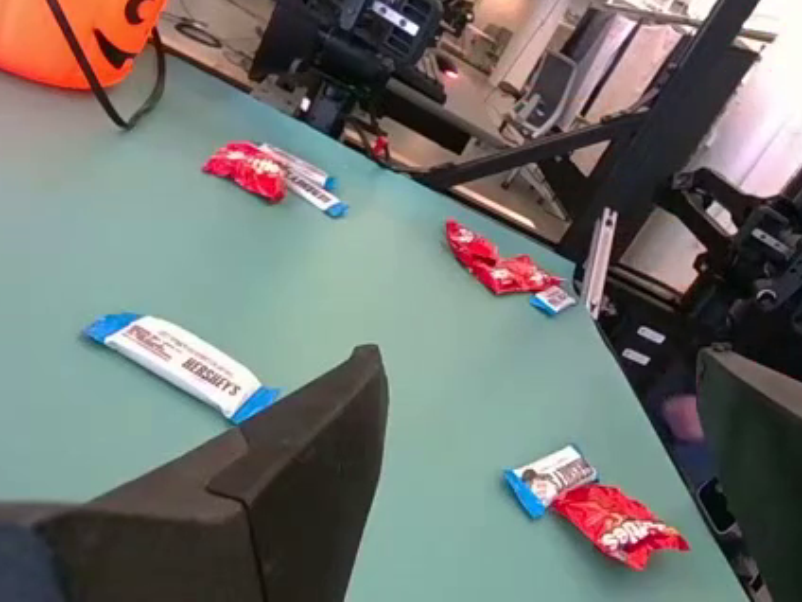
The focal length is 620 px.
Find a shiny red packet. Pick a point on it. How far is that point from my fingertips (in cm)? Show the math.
Where the fingertips would meet: at (546, 374), depth ~ 11.0 cm
Shiny red packet: at (243, 163), depth ~ 53.5 cm
Forward = object depth - fingertip depth = 53.5 - 11.0 = 42.5 cm
Right of the fingertips ~ -22.6 cm
Down from the fingertips ~ -11.0 cm
Total distance = sqrt(forward**2 + right**2 + down**2) = sqrt(42.5**2 + (-22.6)**2 + (-11.0)**2) = 49.4 cm
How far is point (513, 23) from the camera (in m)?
4.732
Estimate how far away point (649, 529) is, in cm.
38.3
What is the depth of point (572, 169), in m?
0.867
